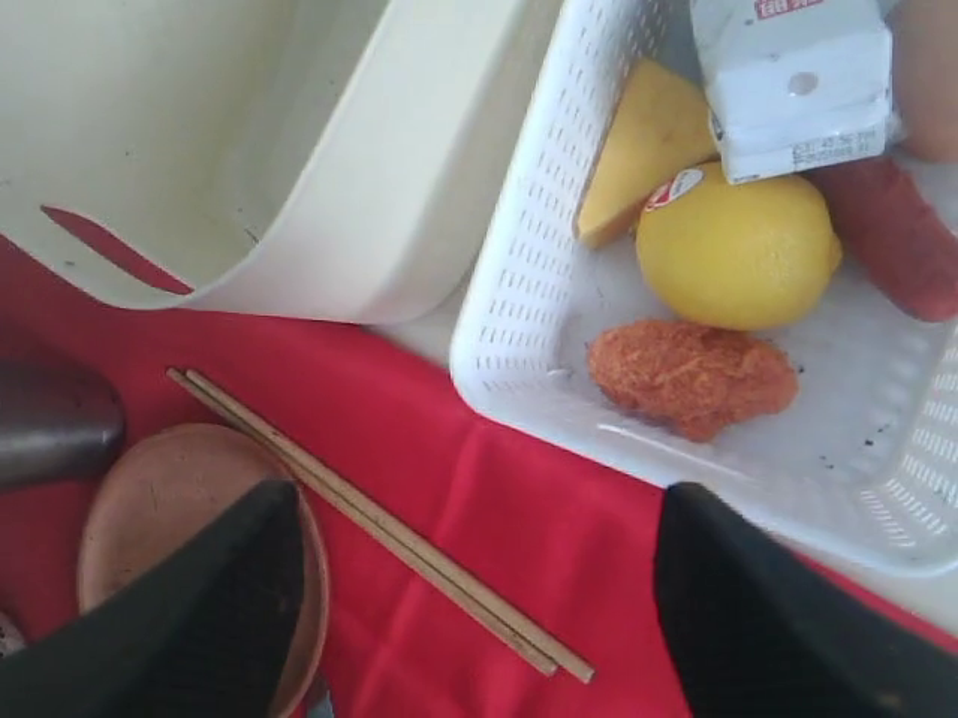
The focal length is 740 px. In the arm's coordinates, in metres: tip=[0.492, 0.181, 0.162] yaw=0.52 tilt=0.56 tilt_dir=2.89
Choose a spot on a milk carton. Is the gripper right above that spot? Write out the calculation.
Milk carton: pixel (797, 71)
Spot straight below the gripper: (617, 458)
Gap right in the image ~ 0.046 m
Gap up in the image ~ 0.108 m
Image right, in the arm's axes = (cos(yaw), sin(yaw)) = (cos(0.52), sin(0.52)) = (0.868, 0.497)
Image up, in the arm's axes = (-sin(yaw), cos(yaw)) = (-0.497, 0.868)
Move = gap right * image right + gap up * image up = 0.046 * (0.868, 0.497) + 0.108 * (-0.497, 0.868) = (-0.014, 0.117) m
New position = tip + move = (0.492, 0.181) + (-0.014, 0.117) = (0.478, 0.298) m
Length of the move = sqrt((-0.014)**2 + 0.117**2) = 0.118 m
Lined up (within 0.02 m)? 0.118 >= 0.02, so no
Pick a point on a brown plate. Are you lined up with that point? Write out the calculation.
Brown plate: pixel (184, 474)
Spot straight below the gripper: (617, 458)
Gap right in the image ~ -0.228 m
Gap up in the image ~ -0.033 m
Image right, in the arm's axes = (cos(yaw), sin(yaw)) = (cos(0.52), sin(0.52)) = (0.868, 0.497)
Image up, in the arm's axes = (-sin(yaw), cos(yaw)) = (-0.497, 0.868)
Move = gap right * image right + gap up * image up = -0.228 * (0.868, 0.497) + (-0.033) * (-0.497, 0.868) = (-0.182, -0.142) m
New position = tip + move = (0.492, 0.181) + (-0.182, -0.142) = (0.310, 0.039) m
Length of the move = sqrt((-0.182)**2 + (-0.142)**2) = 0.231 m
Lined up (within 0.02 m)? 0.231 >= 0.02, so no
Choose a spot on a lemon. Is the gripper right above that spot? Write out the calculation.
Lemon: pixel (743, 258)
Spot straight below the gripper: (617, 458)
Gap right in the image ~ 0.030 m
Gap up in the image ~ 0.061 m
Image right, in the arm's axes = (cos(yaw), sin(yaw)) = (cos(0.52), sin(0.52)) = (0.868, 0.497)
Image up, in the arm's axes = (-sin(yaw), cos(yaw)) = (-0.497, 0.868)
Move = gap right * image right + gap up * image up = 0.030 * (0.868, 0.497) + 0.061 * (-0.497, 0.868) = (-0.004, 0.068) m
New position = tip + move = (0.492, 0.181) + (-0.004, 0.068) = (0.488, 0.249) m
Length of the move = sqrt((-0.004)**2 + 0.068**2) = 0.068 m
Lined up (within 0.02 m)? 0.068 >= 0.02, so no
